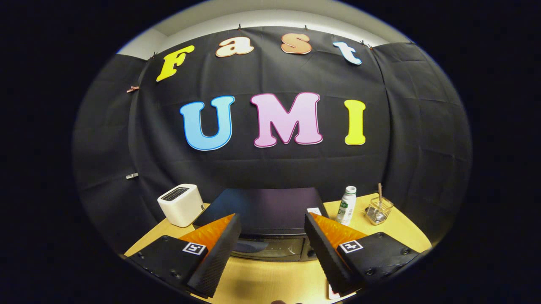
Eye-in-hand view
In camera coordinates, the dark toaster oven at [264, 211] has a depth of 12.9 inches.
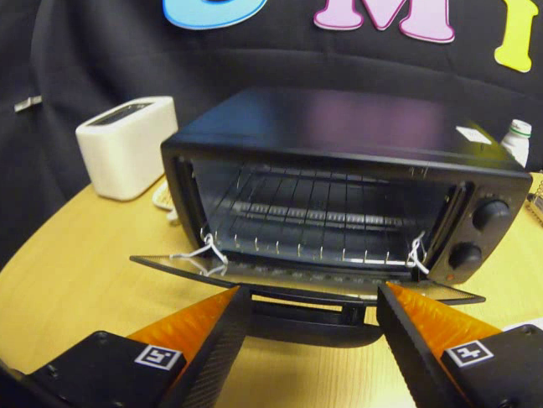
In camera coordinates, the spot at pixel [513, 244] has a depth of 12.1 inches.
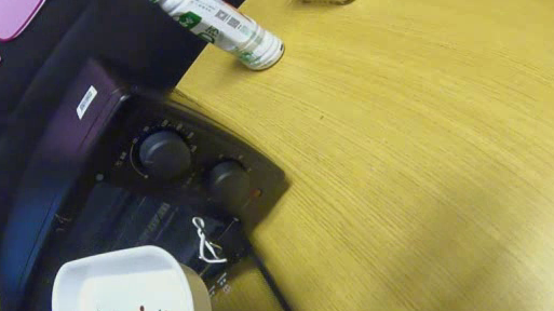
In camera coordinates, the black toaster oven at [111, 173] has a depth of 9.2 inches.
